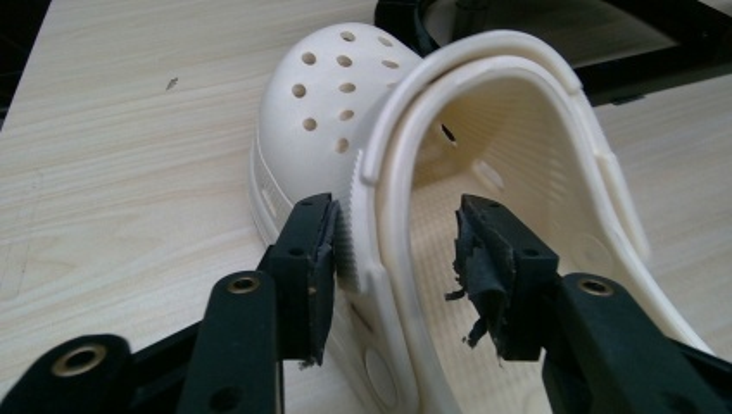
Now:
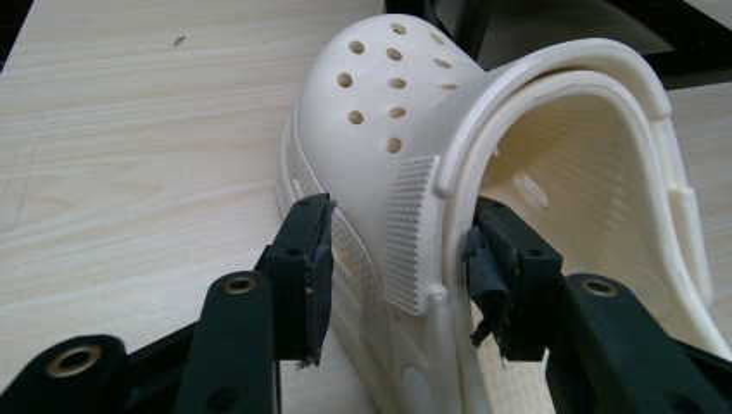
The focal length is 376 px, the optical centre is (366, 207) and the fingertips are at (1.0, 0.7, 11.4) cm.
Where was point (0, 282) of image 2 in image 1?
[5, 354]
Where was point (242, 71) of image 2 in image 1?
[236, 108]
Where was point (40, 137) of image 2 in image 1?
[40, 196]
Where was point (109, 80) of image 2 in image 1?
[105, 130]
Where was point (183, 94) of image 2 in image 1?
[179, 137]
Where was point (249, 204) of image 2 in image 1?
[251, 249]
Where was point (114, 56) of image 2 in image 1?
[110, 104]
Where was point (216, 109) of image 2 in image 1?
[213, 151]
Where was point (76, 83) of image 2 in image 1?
[73, 136]
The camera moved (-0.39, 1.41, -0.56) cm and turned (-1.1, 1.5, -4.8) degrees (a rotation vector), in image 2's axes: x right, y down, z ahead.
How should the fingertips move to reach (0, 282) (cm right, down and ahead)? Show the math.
Match in image 1: (5, 354)
Lens distortion: small
Without the rotation = (5, 354) rotated by (1.1, -1.5, 4.8) degrees = (-23, 318)
Shift in y = 318 - 282 = 36 px
Pixels from centre = 318 - 207 = 111 px
Depth = (focal length × move down - pixels from centre × move ahead) / shift = (376 × 1.41 - 111 × (-0.56)) / 36 = (530.16 - (-62.16)) / 36 = 592.32 / 36 = 16.5 cm
Right of the camera = (x - centre x) × depth / focal length = (0 - 366) × 16.5 / 376 = -16.1 cm
Down from the camera = (y - centre y) × depth / focal length = (282 - 207) × 16.5 / 376 = 3.3 cm
Offset = (right, down, depth) - fingertips = (-16.1, 3.3, 16.5) - (1.0, 0.7, 11.4) = (-17.1, 2.6, 5.1) cm
Between the fingers? no
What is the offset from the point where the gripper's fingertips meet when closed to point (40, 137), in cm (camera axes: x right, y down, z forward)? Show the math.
Match in image 1: (40, 196)
Lens distortion: small
Without the rotation = (40, 196) rotated by (1.1, -1.5, 4.8) degrees = (24, 160)
Shift in y = 160 - 137 = 23 px
Pixels from centre = 160 - 207 = -47 px
Depth = (focal length × move down - pixels from centre × move ahead) / shift = (376 × 1.41 - (-47) × (-0.56)) / 23 = (530.16 - 26.32) / 23 = 503.84 / 23 = 21.9 cm
Right of the camera ≈ -19.2 cm
Down from the camera ≈ -4.1 cm
Offset = (right, down, depth) - fingertips = (-19.2, -4.1, 21.9) - (1.0, 0.7, 11.4) = (-20.2, -4.8, 10.5) cm
Between the fingers? no
